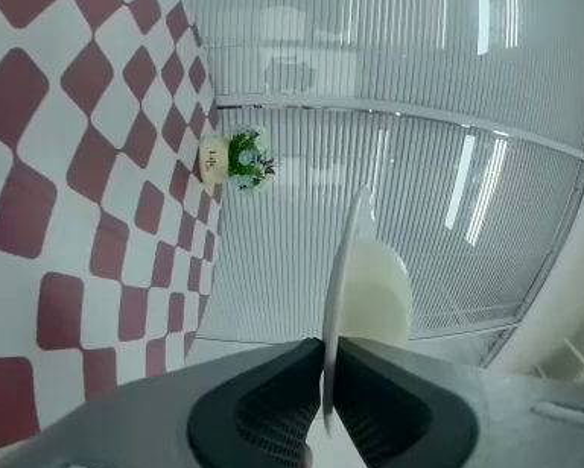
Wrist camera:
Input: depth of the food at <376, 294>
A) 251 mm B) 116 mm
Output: B) 116 mm
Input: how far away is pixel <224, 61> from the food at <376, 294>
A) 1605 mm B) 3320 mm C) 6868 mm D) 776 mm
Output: D) 776 mm
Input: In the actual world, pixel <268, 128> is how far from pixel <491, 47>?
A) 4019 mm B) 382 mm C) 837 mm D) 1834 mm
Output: C) 837 mm
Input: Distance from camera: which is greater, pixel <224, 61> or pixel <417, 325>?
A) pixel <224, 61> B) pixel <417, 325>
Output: B) pixel <417, 325>
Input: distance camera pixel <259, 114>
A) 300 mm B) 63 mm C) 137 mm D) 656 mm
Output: D) 656 mm
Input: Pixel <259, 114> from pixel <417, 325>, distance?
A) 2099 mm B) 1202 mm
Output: B) 1202 mm
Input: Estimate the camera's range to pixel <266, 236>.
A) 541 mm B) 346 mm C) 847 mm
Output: C) 847 mm
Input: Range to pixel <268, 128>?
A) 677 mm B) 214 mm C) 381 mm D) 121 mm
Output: A) 677 mm
